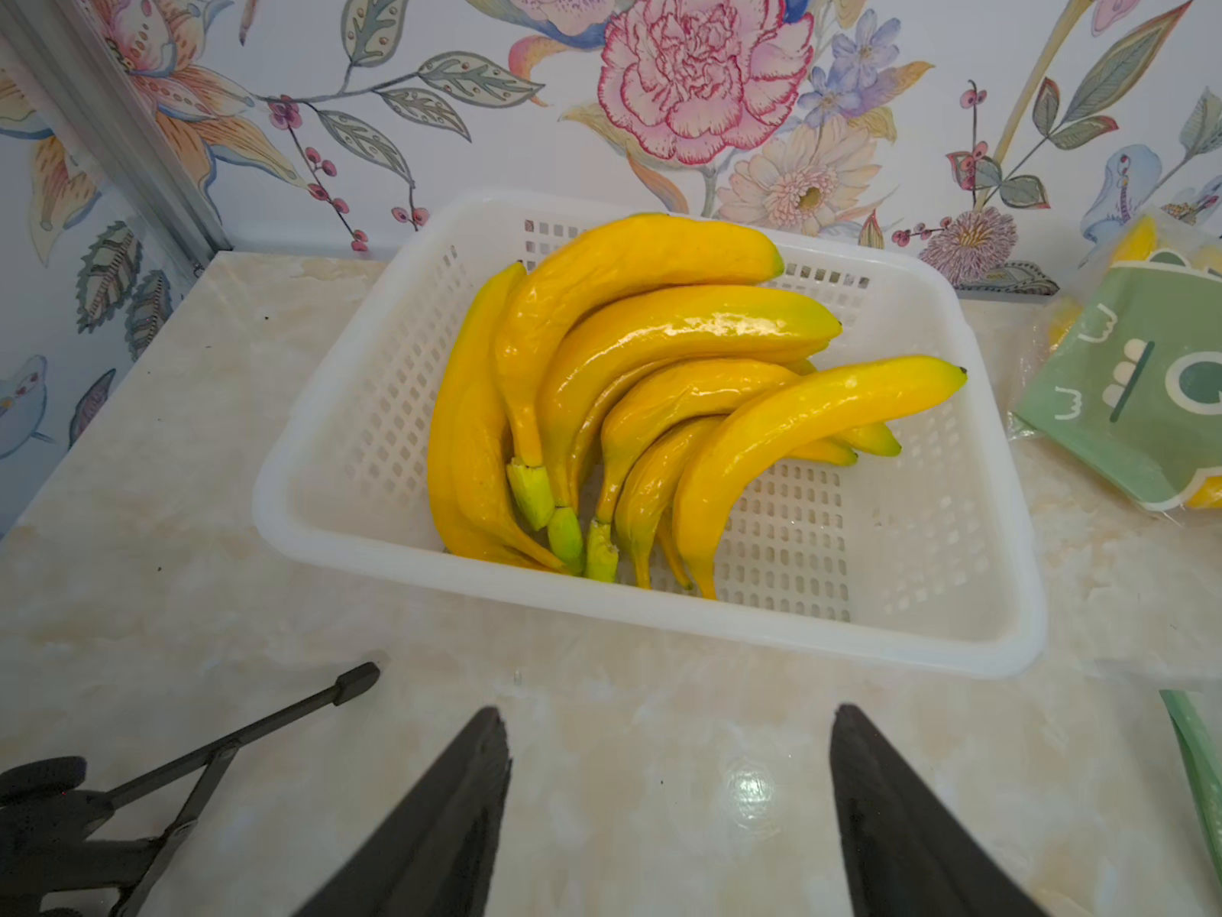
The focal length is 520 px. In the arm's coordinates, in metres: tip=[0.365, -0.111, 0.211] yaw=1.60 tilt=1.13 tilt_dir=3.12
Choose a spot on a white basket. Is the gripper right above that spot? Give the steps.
White basket: pixel (739, 628)
Where the gripper would land: (629, 818)
Gap right in the picture ≈ 0.038 m
Gap up in the picture ≈ 0.052 m
Picture right, in the arm's axes = (cos(yaw), sin(yaw)) = (cos(1.60), sin(1.60)) = (-0.029, 1.000)
Picture up, in the arm's axes = (-sin(yaw), cos(yaw)) = (-1.000, -0.029)
Move = gap right × picture right + gap up × picture up = 0.038 × (-0.029, 1.000) + 0.052 × (-1.000, -0.029) = (-0.053, 0.036) m
Goal = tip + move = (0.365, -0.111) + (-0.053, 0.036) = (0.312, -0.075) m
Length of the move = √((-0.053)² + 0.036²) = 0.064 m
Lined up (within 0.02 m)? 0.064 ≥ 0.02, so no
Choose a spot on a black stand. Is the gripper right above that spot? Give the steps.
Black stand: pixel (184, 762)
Where the gripper would land: (629, 818)
Gap right in the picture ≈ -0.177 m
Gap up in the picture ≈ 0.013 m
Picture right, in the arm's axes = (cos(yaw), sin(yaw)) = (cos(1.60), sin(1.60)) = (-0.029, 1.000)
Picture up, in the arm's axes = (-sin(yaw), cos(yaw)) = (-1.000, -0.029)
Move = gap right × picture right + gap up × picture up = -0.177 × (-0.029, 1.000) + 0.013 × (-1.000, -0.029) = (-0.008, -0.177) m
Goal = tip + move = (0.365, -0.111) + (-0.008, -0.177) = (0.357, -0.288) m
Length of the move = √((-0.008)² + (-0.177)²) = 0.177 m
Lined up (within 0.02 m)? 0.177 ≥ 0.02, so no
